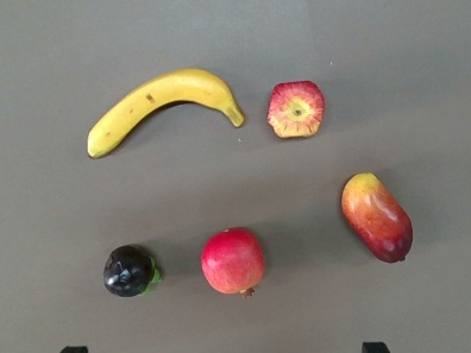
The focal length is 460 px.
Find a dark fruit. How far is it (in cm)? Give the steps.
Location: (129, 271)
Opposite edges: (104, 270), (156, 270)
Size in the image = 156 - 104 = 52 px
Actual size ≈ 6.2 cm
Depth = focal length × actual size / size in the image = 460 × 6.2 / 52 = 54.8 cm
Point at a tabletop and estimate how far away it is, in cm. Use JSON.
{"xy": [470, 7], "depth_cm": 54.4}
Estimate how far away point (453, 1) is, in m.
0.542
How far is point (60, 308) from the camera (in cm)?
61.8
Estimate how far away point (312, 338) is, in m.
0.639
